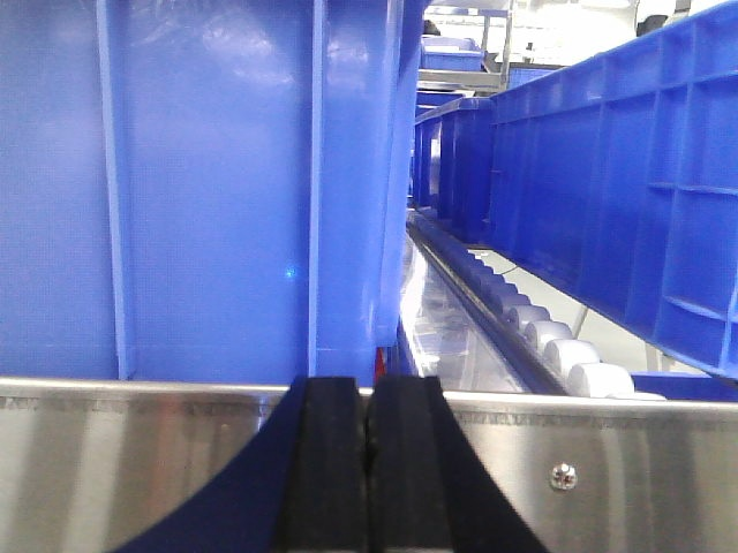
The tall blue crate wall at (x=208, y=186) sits 7.9 in from the camera.
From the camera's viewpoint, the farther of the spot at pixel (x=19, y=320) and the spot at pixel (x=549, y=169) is the spot at pixel (x=549, y=169).
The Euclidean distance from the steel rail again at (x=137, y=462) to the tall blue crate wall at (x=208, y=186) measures 4.1 in.
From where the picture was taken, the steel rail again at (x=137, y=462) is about 8.1 in away.
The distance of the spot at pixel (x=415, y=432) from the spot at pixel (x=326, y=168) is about 5.1 in.
